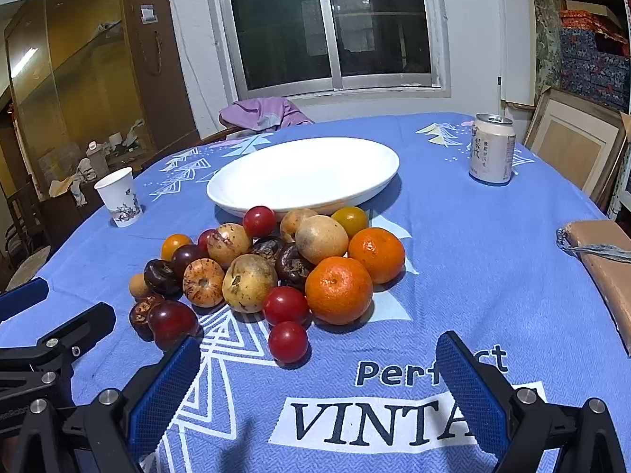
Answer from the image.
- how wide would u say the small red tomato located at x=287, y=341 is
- around 2.5 centimeters
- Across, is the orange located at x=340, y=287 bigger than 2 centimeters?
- yep
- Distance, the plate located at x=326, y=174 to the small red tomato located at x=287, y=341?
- around 29.0 centimeters
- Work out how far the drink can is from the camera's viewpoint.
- around 30.9 centimeters
